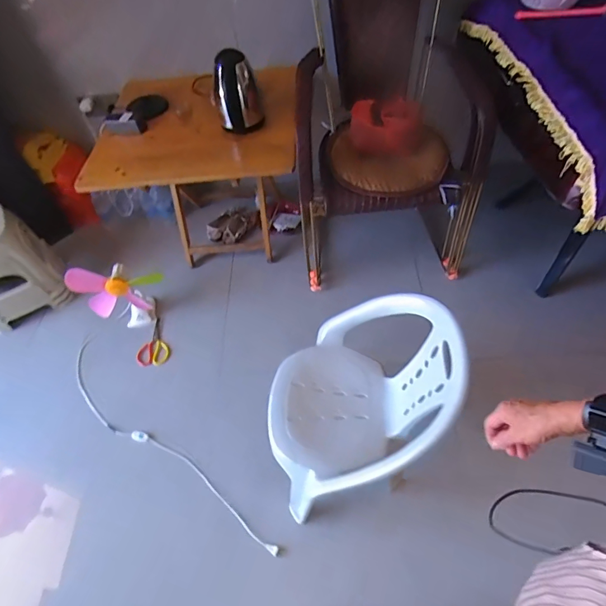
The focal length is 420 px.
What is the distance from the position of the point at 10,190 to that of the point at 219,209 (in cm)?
82.2

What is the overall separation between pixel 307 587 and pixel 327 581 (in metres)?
0.055

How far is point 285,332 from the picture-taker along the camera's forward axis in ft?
5.519

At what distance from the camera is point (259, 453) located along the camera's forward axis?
138.7 cm

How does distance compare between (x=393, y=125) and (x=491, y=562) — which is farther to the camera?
(x=393, y=125)

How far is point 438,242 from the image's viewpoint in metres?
1.612

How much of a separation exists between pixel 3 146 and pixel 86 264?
56.0 centimetres

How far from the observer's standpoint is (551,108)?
0.952m

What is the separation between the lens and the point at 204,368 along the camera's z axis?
5.066 feet

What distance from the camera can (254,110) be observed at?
1.384m

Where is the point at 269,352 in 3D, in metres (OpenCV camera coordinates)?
(-0.131, 0.191, 1.633)

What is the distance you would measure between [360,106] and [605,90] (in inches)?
25.69

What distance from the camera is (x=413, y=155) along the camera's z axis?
4.366 feet

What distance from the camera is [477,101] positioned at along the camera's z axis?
1.163 m

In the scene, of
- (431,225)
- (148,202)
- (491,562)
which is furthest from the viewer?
(148,202)

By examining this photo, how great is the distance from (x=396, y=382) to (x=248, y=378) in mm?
674

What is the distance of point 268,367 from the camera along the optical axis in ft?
5.274

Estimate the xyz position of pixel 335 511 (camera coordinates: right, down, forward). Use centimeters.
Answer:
(9.2, 58.8, 118.8)

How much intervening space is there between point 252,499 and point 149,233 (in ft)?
4.408

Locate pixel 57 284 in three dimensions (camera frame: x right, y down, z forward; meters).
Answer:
(-0.966, -0.074, 1.659)

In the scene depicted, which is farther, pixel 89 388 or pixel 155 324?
pixel 155 324

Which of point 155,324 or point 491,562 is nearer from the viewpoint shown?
point 491,562

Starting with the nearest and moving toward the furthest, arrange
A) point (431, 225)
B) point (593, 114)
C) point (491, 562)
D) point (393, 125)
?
1. point (593, 114)
2. point (491, 562)
3. point (393, 125)
4. point (431, 225)
